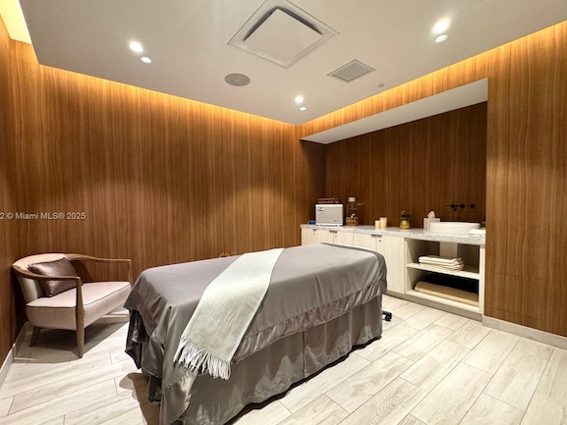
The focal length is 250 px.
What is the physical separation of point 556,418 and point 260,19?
3.07 m

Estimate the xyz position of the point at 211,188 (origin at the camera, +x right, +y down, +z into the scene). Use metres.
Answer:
(-1.03, -0.33, 3.49)

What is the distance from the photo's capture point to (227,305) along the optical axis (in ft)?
4.31

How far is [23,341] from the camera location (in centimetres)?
218

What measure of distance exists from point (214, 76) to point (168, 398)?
2608 millimetres

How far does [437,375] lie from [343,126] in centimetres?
315

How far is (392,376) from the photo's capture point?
180cm

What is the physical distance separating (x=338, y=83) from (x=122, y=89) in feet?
8.05

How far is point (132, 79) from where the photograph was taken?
249 cm

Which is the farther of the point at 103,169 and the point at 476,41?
the point at 103,169

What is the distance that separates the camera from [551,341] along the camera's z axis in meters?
2.19

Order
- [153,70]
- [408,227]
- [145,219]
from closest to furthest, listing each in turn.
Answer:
[153,70], [145,219], [408,227]

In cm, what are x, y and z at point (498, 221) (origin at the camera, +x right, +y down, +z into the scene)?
(202, 9, 243)

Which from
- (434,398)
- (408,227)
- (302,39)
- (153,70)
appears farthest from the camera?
(408,227)

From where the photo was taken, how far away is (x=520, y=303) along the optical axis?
2332 mm

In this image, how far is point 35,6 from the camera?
1.54m

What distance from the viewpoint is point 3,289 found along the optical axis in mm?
1836

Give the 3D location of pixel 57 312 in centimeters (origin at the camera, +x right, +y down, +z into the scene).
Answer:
(-187, 83, 196)

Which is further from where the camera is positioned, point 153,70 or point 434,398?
point 153,70

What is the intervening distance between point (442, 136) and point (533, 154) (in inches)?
47.4

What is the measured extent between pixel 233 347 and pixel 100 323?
87.1 inches

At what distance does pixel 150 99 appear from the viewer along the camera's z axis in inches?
118
